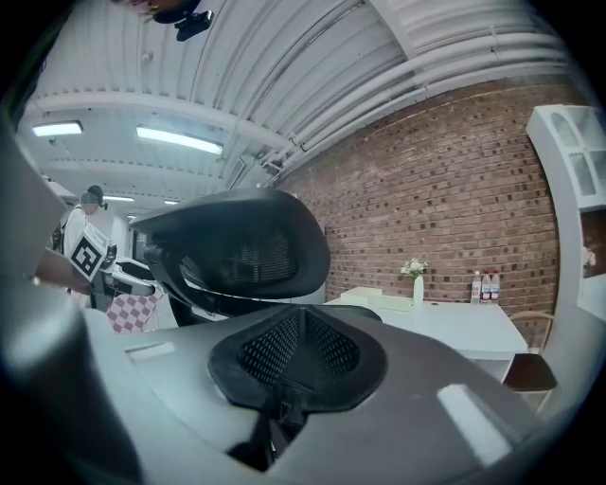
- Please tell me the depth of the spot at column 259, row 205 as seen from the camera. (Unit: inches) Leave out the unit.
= 4.5
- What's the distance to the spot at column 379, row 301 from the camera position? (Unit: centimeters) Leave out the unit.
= 101.9
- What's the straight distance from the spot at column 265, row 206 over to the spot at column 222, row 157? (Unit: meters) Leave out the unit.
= 2.405
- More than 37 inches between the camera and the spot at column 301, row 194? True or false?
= True.
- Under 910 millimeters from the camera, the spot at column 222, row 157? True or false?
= False.
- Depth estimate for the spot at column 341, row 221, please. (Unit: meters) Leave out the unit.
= 1.564
